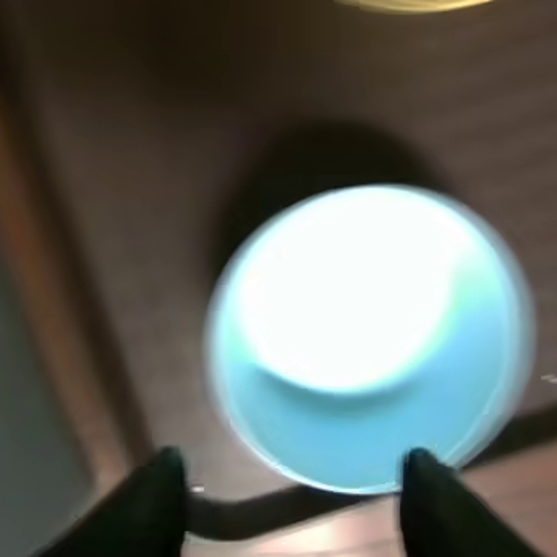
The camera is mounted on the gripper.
lateral correction for the blue bowl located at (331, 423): right
forward reach from the fingertips to the blue bowl: 0.119 meters
